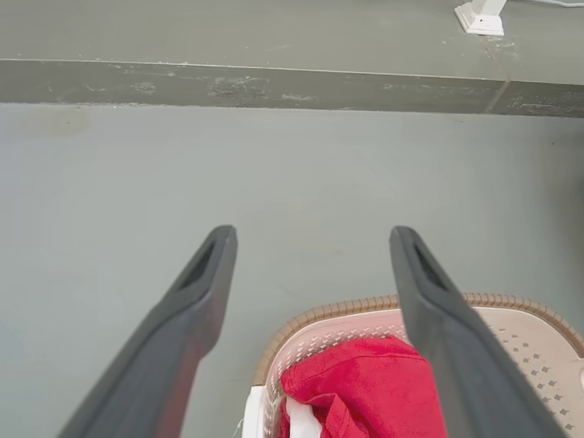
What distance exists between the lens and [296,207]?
52.4 centimetres

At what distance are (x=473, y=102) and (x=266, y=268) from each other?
0.443 meters

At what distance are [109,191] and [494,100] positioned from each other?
60.6 centimetres

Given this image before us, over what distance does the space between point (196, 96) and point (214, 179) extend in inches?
5.58

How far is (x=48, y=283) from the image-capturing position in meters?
0.438

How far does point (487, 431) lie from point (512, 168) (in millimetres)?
637

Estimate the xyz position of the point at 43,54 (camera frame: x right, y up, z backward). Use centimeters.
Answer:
(-33.5, 22.2, -51.8)

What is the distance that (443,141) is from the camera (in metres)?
0.615

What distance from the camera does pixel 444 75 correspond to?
1.929 feet

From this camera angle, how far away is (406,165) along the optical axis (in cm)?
58.1

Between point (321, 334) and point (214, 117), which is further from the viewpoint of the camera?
point (214, 117)

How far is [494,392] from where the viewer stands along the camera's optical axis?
0.211 feet

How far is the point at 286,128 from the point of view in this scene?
594 mm

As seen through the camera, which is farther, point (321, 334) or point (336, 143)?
point (336, 143)

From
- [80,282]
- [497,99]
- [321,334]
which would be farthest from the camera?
[497,99]

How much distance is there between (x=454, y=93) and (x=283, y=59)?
0.910 ft

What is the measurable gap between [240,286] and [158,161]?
0.217m

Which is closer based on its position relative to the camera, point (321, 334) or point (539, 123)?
point (321, 334)

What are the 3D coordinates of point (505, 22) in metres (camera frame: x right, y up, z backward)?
(0.392, 0.361, -0.694)

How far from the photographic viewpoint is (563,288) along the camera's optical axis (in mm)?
500

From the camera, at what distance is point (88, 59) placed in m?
0.523

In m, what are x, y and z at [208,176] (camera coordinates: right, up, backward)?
(-0.115, 0.059, -0.535)

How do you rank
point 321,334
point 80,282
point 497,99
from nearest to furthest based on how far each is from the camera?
point 321,334 < point 80,282 < point 497,99
